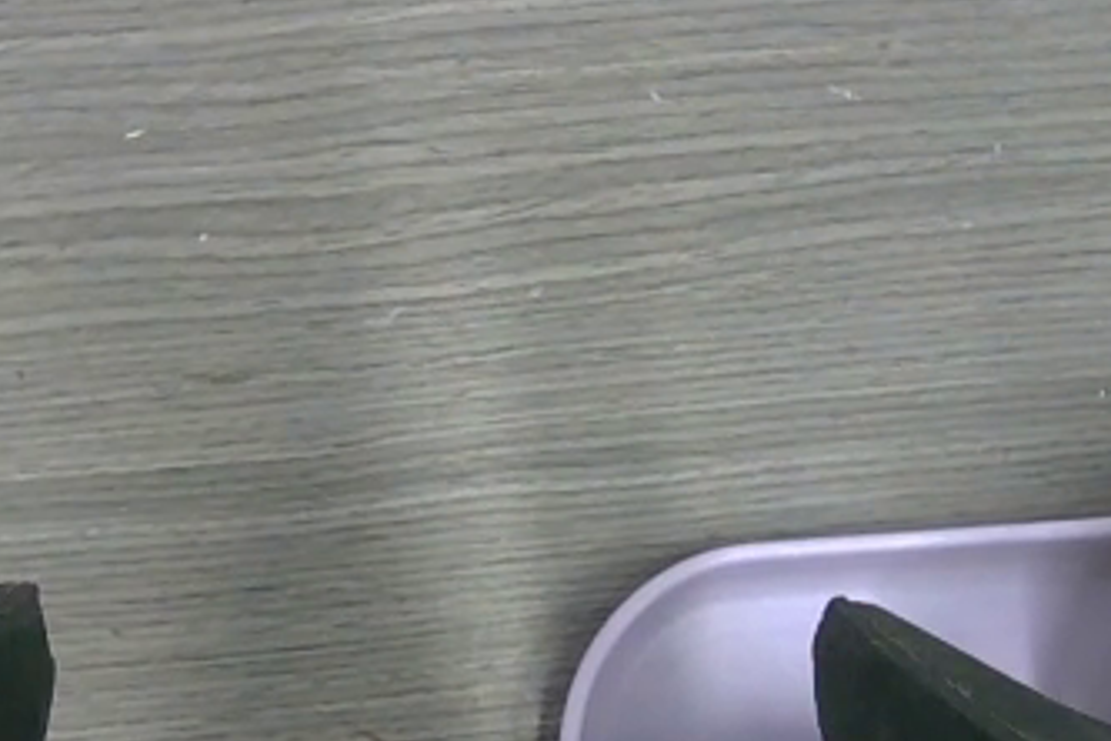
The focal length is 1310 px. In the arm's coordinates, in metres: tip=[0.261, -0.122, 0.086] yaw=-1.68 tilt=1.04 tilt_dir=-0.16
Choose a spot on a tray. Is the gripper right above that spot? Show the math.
Tray: pixel (688, 702)
Where the gripper would land: (395, 640)
Error right in the picture ≈ 0.049 m
Error up in the picture ≈ -0.010 m
Picture right, in the arm's axes = (cos(yaw), sin(yaw)) = (cos(-1.68), sin(-1.68)) = (-0.109, -0.994)
Picture up, in the arm's axes = (-sin(yaw), cos(yaw)) = (0.994, -0.109)
Move = error right · picture right + error up · picture up = 0.049 · (-0.109, -0.994) + (-0.010) · (0.994, -0.109) = (-0.015, -0.048) m
Target = tip + move = (0.261, -0.122) + (-0.015, -0.048) = (0.246, -0.170) m
Distance to move = √((-0.015)² + (-0.048)²) = 0.050 m
Lined up (within 0.02 m)? 0.050 ≥ 0.02, so no
